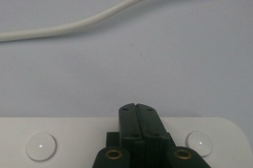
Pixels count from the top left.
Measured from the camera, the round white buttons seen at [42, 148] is 10 centimetres away.
